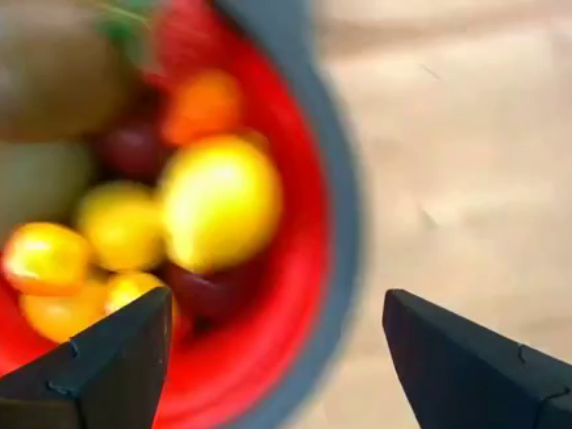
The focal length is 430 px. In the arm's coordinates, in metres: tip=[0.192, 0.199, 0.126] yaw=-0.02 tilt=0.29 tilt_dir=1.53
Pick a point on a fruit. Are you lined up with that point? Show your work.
Fruit: pixel (218, 183)
Where the gripper would land: (263, 280)
Offset right in the image: about -0.017 m
Offset up in the image: about 0.038 m
Image right, in the arm's axes = (cos(yaw), sin(yaw)) = (cos(-0.02), sin(-0.02)) = (1.000, -0.020)
Image up, in the arm's axes = (-sin(yaw), cos(yaw)) = (0.020, 1.000)
Move = offset right * image right + offset up * image up = -0.017 * (1.000, -0.020) + 0.038 * (0.020, 1.000) = (-0.016, 0.038) m
Target = tip + move = (0.192, 0.199) + (-0.016, 0.038) = (0.176, 0.237) m
Distance to move = sqrt((-0.016)^2 + 0.038^2) = 0.041 m
Lined up (within 0.02 m)? 0.041 >= 0.02, so no
